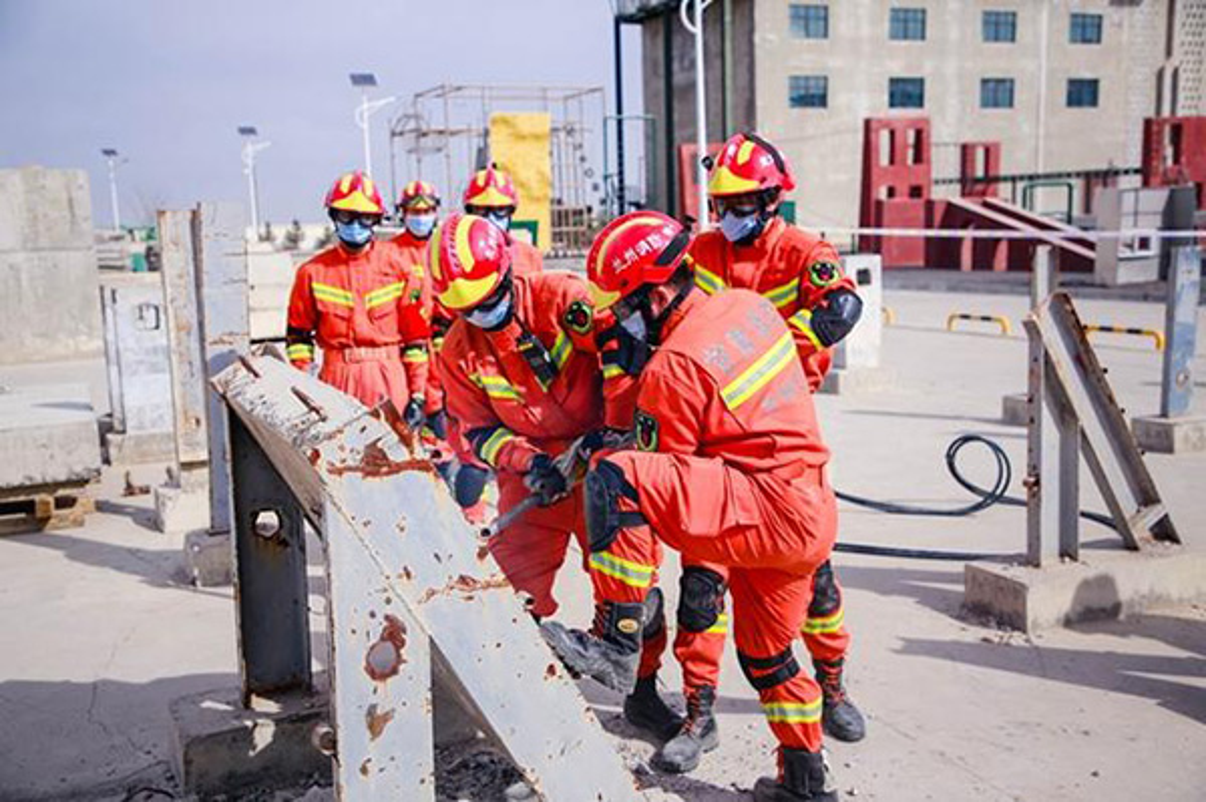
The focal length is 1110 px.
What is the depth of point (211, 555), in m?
5.656
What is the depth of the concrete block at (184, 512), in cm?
677.7
